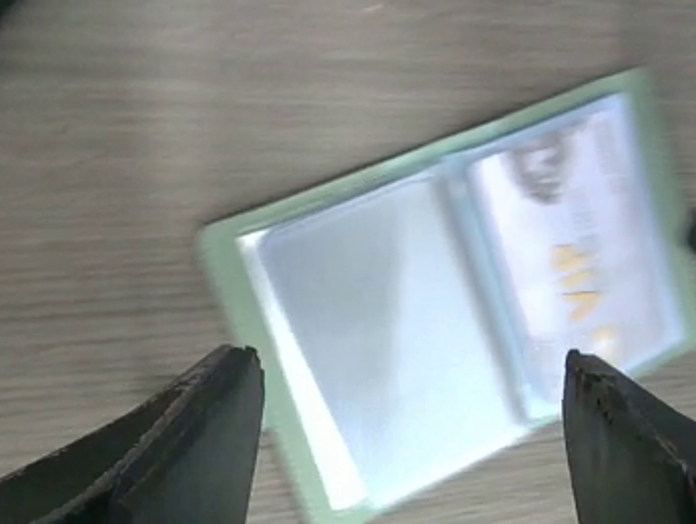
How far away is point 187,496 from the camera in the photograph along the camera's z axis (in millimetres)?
103

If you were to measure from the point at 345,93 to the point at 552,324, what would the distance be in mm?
102

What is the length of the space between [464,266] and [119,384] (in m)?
0.11

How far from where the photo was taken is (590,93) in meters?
0.26

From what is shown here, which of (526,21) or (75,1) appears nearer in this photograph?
(75,1)

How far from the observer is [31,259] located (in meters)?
0.21

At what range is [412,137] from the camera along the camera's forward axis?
0.793 feet

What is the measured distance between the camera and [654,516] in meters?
0.09

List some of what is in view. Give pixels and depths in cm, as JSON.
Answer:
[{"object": "card", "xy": [588, 262], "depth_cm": 26.3}]

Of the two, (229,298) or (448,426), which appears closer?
(229,298)

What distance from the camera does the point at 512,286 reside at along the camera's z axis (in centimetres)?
25.5

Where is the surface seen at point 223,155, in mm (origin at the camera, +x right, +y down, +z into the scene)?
(-34, -30, 226)

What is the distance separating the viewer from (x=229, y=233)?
0.23 metres

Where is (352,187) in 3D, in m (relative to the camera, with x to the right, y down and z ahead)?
(0.002, -0.022, 0.238)

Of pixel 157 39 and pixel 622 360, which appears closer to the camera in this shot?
pixel 157 39

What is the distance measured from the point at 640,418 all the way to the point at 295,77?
15.7 cm

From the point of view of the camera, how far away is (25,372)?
217 mm

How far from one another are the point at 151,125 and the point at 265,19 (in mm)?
43
